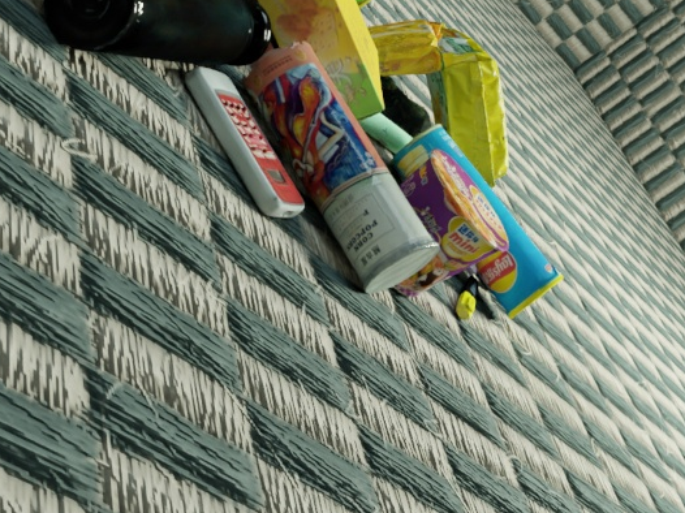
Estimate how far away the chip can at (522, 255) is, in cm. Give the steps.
Edges: (411, 140), (537, 300)
True size across the view ~ 21.5 cm
Apparent size = sqrt((537 - 411)**2 + (300 - 140)**2) = 204 px
Focal length ~ 1190 px
Distance from the camera = focal length * true size / apparent size = 1190 * 21.5 / 204 = 125.4 cm
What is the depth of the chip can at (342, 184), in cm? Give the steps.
Edges: (264, 55), (407, 278)
True size across the view ~ 22.1 cm
Apparent size = sqrt((407 - 264)**2 + (278 - 55)**2) = 265 px
Distance from the camera = focal length * true size / apparent size = 1190 * 22.1 / 265 = 99.2 cm
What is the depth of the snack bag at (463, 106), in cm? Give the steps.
Edges: (466, 34), (483, 177)
True size across the view ~ 17.5 cm
Apparent size = sqrt((483 - 466)**2 + (177 - 34)**2) = 144 px
Distance from the camera = focal length * true size / apparent size = 1190 * 17.5 / 144 = 144.6 cm
